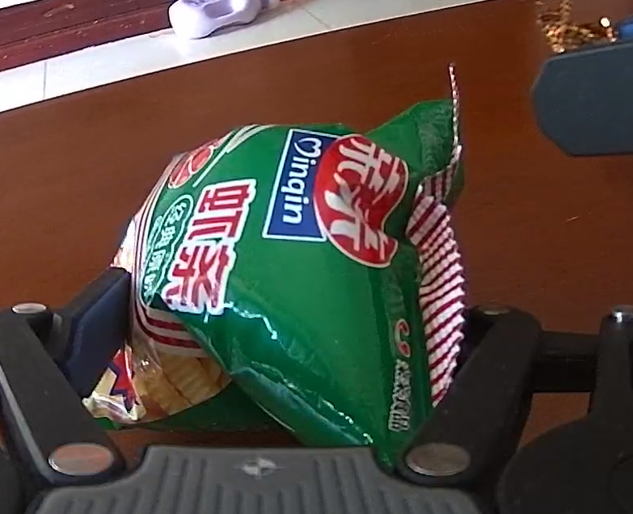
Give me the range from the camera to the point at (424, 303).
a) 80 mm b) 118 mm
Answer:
b
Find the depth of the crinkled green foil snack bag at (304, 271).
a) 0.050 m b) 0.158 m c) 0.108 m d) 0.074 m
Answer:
c
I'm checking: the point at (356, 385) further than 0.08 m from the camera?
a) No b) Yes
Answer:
b
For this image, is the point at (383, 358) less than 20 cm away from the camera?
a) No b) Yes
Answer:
b
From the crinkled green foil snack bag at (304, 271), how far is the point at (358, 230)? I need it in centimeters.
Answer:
1.3 cm
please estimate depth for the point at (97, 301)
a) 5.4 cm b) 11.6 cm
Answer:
b
